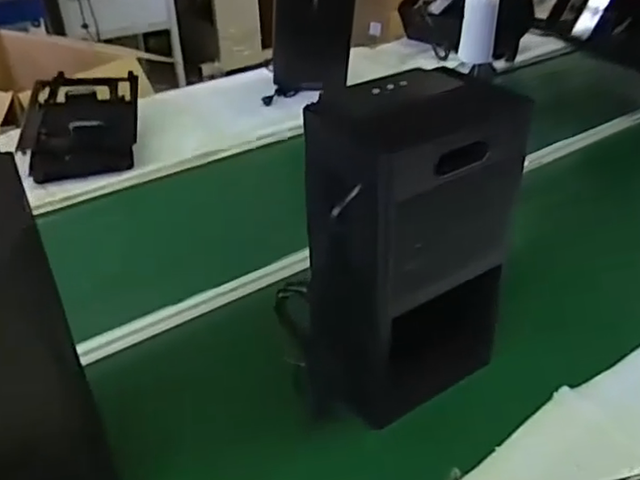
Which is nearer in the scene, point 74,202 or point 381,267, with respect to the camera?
point 381,267

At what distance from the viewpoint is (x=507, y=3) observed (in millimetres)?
1834

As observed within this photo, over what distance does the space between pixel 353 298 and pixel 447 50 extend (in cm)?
134.4

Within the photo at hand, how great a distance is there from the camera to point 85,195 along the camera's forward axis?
3.966 ft

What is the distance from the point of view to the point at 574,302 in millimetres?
1525

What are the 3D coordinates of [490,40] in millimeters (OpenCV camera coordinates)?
(475, -558, 1735)

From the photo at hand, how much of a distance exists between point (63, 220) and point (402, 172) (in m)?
0.85

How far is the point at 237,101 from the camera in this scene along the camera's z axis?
1571 millimetres

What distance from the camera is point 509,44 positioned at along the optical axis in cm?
191.1

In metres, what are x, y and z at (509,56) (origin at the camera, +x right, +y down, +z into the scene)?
(0.584, -0.567, 1.916)

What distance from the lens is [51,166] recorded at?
4.046ft

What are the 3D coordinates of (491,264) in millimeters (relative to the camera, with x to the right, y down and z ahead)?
(191, 27, 690)

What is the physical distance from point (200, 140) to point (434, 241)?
33.56 inches

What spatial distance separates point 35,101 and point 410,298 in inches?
45.20

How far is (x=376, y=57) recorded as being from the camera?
1915 mm

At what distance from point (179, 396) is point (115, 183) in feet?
1.90

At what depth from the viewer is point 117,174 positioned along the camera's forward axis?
1.25 meters

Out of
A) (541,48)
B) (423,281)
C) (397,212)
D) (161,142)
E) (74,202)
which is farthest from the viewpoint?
(541,48)

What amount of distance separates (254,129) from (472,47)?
738 mm

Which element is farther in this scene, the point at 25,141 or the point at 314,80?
the point at 314,80

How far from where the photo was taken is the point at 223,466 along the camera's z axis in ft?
2.49

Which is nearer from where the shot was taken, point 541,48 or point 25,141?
point 25,141

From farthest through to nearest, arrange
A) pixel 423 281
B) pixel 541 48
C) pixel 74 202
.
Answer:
pixel 541 48, pixel 74 202, pixel 423 281
